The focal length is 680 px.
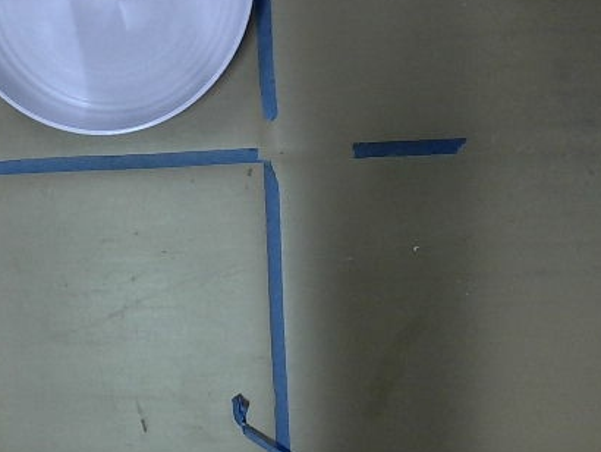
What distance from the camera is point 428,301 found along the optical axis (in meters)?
0.478

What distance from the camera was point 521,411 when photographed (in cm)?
49.2

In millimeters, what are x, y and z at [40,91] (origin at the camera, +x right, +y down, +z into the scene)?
(-173, -90, 441)

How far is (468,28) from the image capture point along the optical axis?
446mm

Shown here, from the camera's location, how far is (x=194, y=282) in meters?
0.475

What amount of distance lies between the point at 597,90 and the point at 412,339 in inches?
8.04

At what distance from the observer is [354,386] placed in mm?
489

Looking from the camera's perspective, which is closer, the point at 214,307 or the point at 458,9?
the point at 458,9

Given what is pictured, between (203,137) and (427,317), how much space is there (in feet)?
0.653

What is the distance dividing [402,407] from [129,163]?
0.258 m

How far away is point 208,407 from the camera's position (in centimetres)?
49.2

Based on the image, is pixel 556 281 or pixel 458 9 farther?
pixel 556 281

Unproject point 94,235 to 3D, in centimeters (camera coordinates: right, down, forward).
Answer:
(-14.5, 0.7, 46.9)

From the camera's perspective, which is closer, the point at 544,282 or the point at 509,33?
the point at 509,33

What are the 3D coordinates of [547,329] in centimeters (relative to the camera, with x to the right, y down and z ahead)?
(17.0, 7.1, 48.1)

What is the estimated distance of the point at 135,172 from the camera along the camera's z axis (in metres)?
0.461

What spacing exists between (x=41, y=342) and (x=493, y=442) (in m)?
0.333

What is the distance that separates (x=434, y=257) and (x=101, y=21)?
0.274 m

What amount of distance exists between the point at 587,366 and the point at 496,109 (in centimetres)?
19.0

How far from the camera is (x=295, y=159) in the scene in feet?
1.510

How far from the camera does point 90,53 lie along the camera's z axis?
442 mm
